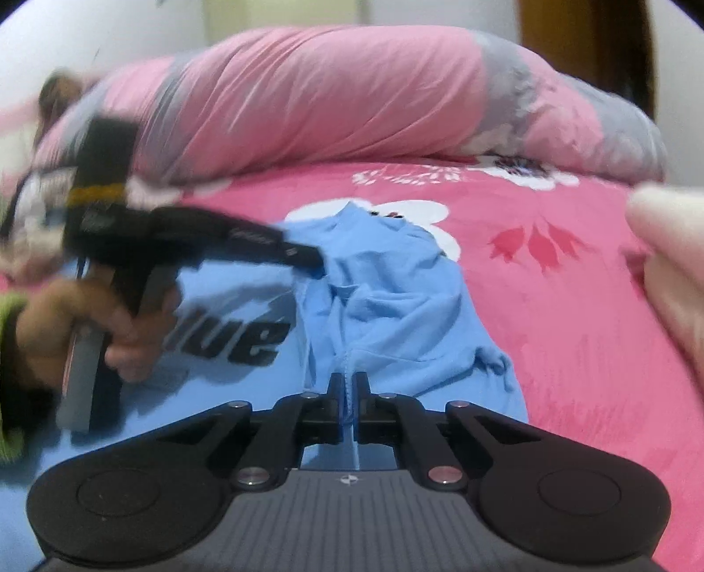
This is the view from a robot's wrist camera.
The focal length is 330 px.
### How far does the camera sit from point column 459, row 370?
A: 16.4 cm B: 9.1 cm
A

### Work out how far point column 594, row 95 is from the camera's viewpoint.
A: 13.0 cm B: 50.9 cm C: 25.7 cm
B

### How far apart are point column 113, row 81 and point column 591, row 192 in real space, point to point?
A: 100.1 cm B: 165.2 cm
A

### Camera-to-point column 113, row 81 range?
A: 49.6 cm B: 23.7 cm
A

### what depth is point column 113, row 261 at
A: 6.8 cm B: 14.9 cm
B

